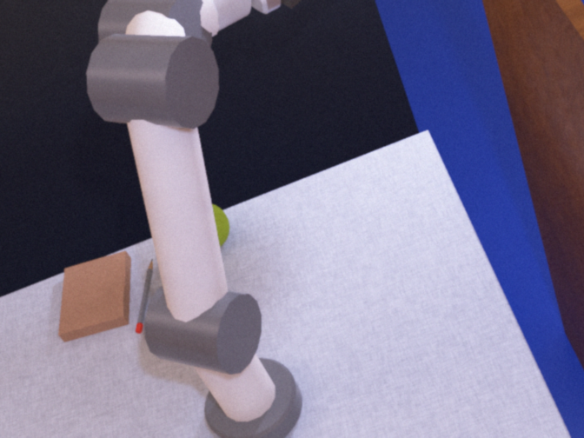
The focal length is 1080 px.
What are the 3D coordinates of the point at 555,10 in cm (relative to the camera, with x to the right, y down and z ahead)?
(26.6, -21.0, 109.5)

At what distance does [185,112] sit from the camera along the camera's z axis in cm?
111.1

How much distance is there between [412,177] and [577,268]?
282 mm

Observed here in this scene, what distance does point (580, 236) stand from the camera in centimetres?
148.2

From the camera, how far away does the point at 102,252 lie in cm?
217.6

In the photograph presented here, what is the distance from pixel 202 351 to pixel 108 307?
410mm

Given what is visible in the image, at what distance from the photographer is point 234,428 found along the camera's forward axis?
1.360 metres

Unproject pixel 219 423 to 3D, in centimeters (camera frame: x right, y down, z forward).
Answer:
(-9.3, 26.1, 137.2)

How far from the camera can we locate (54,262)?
85.41 inches

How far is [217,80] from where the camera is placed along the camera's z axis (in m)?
1.155

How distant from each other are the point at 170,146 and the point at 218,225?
0.464m

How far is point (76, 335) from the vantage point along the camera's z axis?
159.6cm

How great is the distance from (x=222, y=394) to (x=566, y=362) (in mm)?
947

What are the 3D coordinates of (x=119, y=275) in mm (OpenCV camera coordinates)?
(-263, 86, 1635)

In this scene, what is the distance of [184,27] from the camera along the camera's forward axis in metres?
1.286

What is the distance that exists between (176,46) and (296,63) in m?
0.883

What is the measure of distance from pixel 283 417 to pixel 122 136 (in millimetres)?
814

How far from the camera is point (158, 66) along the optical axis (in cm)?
108.2
